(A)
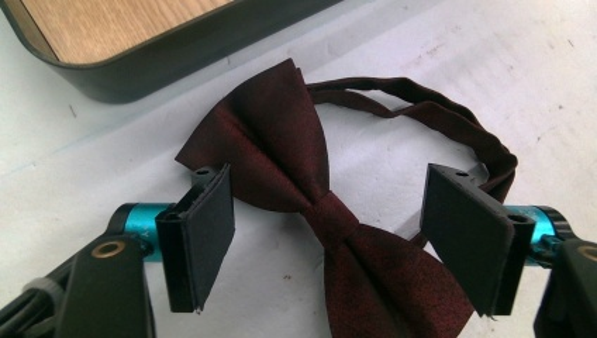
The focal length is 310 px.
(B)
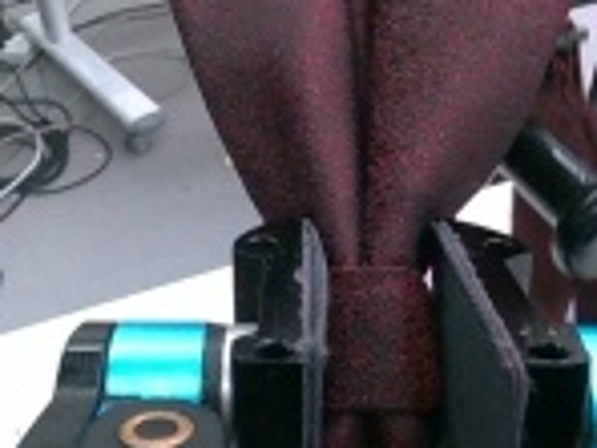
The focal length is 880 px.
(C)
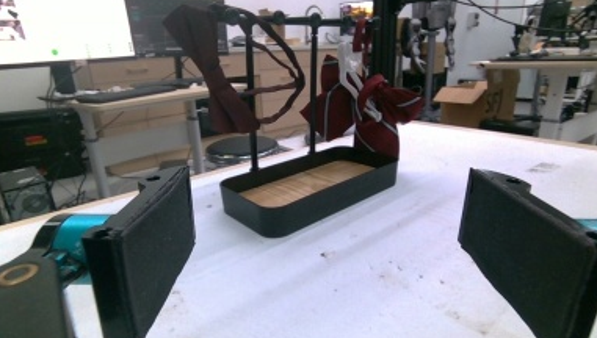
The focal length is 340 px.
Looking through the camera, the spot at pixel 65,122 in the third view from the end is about 4.7 inches away.
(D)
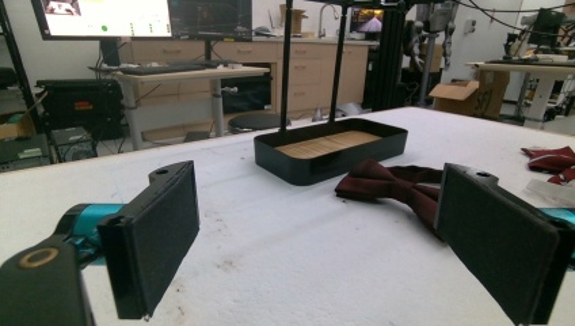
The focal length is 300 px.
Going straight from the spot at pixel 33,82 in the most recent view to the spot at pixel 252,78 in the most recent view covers 72.3 inches.
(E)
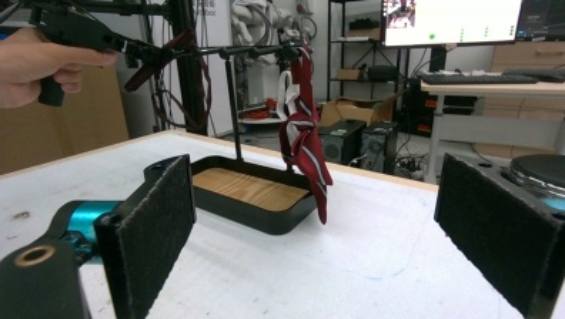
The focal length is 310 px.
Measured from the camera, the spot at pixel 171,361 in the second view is 3.3 inches away.
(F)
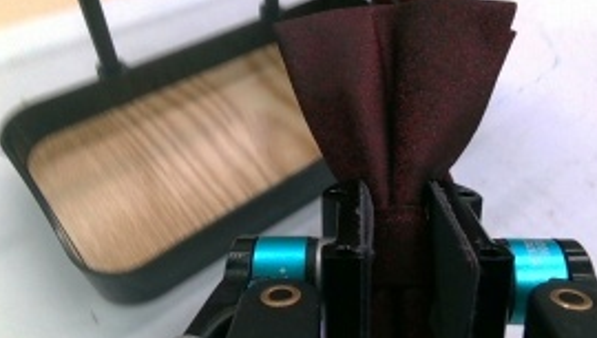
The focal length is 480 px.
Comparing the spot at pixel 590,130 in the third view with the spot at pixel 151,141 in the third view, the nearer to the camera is the spot at pixel 151,141 in the third view.
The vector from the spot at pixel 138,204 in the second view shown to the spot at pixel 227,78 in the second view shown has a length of 54.6 inches.
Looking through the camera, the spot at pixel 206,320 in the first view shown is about 4.5 inches away.
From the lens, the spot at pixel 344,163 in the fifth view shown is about 67.9 inches away.
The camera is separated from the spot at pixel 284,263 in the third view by 10.5 inches.
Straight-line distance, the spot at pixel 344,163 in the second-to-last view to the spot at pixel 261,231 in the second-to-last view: 56.6 inches.
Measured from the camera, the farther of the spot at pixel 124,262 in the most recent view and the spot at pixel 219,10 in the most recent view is the spot at pixel 219,10 in the most recent view.
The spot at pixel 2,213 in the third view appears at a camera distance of 49.0 inches.
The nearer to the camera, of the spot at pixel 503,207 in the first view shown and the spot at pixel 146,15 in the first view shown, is the spot at pixel 503,207 in the first view shown.
